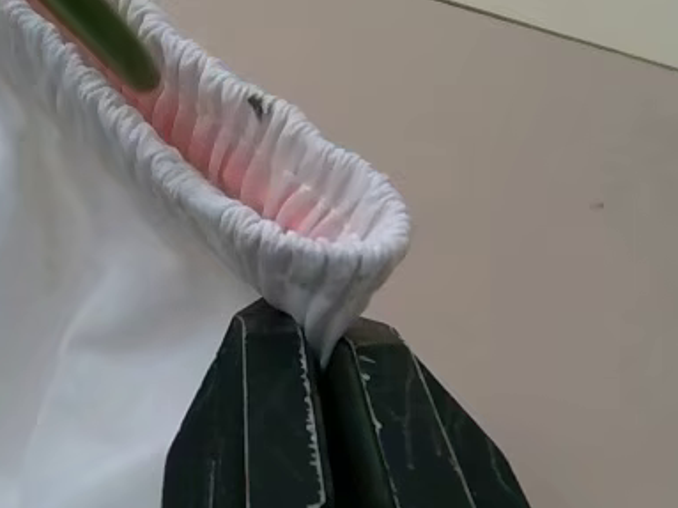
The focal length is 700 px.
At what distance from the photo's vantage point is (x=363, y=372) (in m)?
0.071

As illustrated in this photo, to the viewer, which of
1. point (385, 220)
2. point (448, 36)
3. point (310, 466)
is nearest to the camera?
point (310, 466)

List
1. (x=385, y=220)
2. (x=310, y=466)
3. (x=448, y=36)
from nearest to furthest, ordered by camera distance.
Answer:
(x=310, y=466) < (x=385, y=220) < (x=448, y=36)

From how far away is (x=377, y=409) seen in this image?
0.220 ft

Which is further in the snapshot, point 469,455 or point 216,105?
point 216,105

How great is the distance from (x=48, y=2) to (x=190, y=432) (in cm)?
6.0

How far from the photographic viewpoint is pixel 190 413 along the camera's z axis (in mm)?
67

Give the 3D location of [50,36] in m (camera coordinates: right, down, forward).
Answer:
(-0.038, -0.029, 0.090)

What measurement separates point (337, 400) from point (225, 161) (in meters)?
0.037

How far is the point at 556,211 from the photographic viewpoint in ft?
0.741

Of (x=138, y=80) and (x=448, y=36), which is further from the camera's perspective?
(x=448, y=36)

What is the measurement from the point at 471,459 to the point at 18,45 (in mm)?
80

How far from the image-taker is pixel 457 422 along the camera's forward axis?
0.068 metres

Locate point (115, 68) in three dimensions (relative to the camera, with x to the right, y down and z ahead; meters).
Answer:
(-0.029, -0.024, 0.089)

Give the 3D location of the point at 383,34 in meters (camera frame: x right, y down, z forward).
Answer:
(0.016, -0.084, 0.276)

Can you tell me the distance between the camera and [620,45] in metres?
0.283

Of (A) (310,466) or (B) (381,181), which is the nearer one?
(A) (310,466)

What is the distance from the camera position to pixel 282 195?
9.1cm

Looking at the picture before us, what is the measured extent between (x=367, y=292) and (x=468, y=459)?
0.068 feet

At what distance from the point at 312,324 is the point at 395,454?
1.9 centimetres

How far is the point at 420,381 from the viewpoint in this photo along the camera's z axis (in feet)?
0.236

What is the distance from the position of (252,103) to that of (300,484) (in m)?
0.051

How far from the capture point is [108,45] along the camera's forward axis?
0.089m
